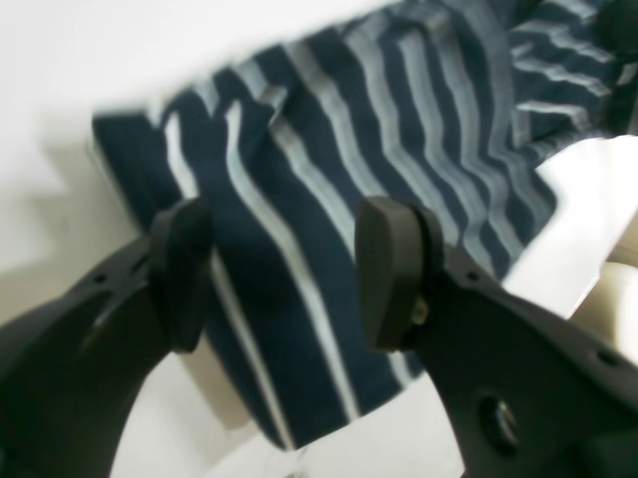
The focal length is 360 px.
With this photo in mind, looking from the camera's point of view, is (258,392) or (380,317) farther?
(258,392)

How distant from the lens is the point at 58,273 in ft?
0.402

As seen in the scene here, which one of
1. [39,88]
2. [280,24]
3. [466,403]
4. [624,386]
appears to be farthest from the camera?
[280,24]

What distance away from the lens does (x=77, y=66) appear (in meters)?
0.131

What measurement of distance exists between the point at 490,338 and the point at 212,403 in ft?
0.397

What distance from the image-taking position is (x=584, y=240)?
0.339 m

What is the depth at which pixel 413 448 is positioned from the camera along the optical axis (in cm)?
20.6

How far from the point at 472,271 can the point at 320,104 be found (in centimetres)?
11.1

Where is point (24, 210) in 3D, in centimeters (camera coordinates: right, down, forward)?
(-10.3, -1.0, 11.9)

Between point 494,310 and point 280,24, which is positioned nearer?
point 494,310

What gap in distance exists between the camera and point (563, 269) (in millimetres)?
320

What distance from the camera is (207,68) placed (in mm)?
155

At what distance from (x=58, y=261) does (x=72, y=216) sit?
0.017m

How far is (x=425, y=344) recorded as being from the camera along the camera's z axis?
0.092 m

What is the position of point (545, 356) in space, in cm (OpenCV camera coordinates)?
(3.7, 1.9, 6.1)

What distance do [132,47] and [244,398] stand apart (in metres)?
0.152

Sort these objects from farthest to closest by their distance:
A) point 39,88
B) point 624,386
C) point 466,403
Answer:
point 39,88, point 466,403, point 624,386

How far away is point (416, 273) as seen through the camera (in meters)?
0.084

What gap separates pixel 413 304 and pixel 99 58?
0.477 feet

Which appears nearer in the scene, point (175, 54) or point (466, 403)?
point (466, 403)

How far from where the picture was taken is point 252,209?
133mm

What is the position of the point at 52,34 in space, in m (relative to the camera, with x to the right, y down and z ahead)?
(-0.099, -0.076, 0.127)
